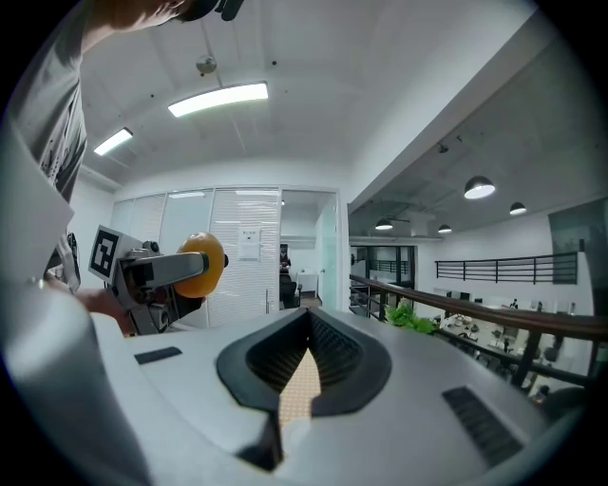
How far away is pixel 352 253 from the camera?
622.9 cm

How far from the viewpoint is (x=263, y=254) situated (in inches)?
79.65

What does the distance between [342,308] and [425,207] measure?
17.659ft

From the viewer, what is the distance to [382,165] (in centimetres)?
128.9

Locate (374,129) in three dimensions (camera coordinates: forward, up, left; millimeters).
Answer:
(1342, 1298, -780)

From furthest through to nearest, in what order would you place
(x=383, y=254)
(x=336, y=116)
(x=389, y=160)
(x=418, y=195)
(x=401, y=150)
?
(x=383, y=254)
(x=418, y=195)
(x=336, y=116)
(x=389, y=160)
(x=401, y=150)

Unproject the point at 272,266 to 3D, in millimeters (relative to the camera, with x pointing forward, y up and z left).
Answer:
(2010, -380, 520)

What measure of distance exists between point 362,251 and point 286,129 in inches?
219.90

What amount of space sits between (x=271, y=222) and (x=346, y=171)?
1545 mm

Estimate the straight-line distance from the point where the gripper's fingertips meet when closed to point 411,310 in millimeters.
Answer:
838

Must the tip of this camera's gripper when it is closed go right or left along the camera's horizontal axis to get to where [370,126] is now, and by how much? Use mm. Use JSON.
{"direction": "right", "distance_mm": 780}

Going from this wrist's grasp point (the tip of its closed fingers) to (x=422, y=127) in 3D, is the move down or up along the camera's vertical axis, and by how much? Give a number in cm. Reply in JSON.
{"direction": "up", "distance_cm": 86.0}

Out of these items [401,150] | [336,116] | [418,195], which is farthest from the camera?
[418,195]

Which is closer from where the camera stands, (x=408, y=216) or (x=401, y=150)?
(x=401, y=150)

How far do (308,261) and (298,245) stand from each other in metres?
0.674

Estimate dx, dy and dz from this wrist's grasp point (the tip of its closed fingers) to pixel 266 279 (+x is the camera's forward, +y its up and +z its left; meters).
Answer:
(1.869, -0.518, 0.594)

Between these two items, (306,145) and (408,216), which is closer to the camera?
(306,145)

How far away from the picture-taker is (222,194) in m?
2.080

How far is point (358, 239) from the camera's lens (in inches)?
204.94

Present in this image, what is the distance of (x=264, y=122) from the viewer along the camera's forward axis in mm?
2079

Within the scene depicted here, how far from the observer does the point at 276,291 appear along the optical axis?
195.6 cm

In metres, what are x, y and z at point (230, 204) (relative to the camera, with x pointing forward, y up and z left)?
(2.069, 0.563, 1.233)

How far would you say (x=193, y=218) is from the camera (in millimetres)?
1989

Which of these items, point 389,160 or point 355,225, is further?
point 355,225

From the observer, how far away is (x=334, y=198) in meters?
2.286

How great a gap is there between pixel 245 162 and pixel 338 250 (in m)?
2.144

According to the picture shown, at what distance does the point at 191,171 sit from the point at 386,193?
522.6cm
